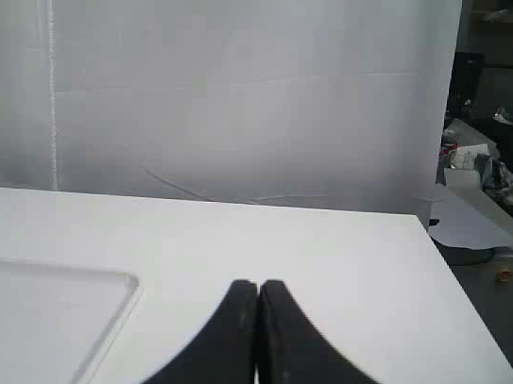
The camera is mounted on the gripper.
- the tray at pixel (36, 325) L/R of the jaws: Left.
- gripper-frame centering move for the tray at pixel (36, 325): Left 20 cm, down 18 cm.
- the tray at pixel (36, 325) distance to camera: 44 cm.
